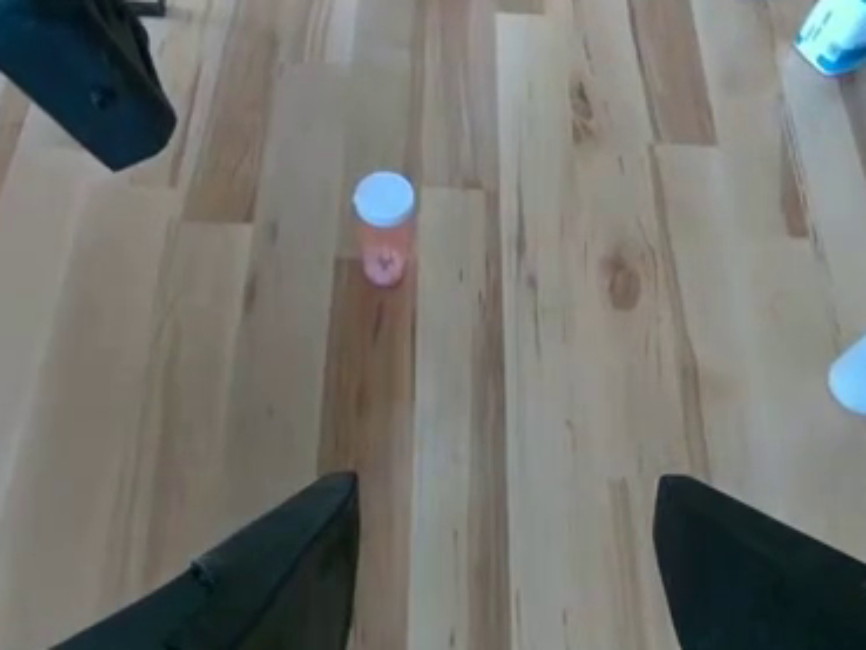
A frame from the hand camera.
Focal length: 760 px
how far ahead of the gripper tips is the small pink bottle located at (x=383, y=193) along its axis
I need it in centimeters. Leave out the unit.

25.3

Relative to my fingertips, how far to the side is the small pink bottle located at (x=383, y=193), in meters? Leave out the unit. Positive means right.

-0.042

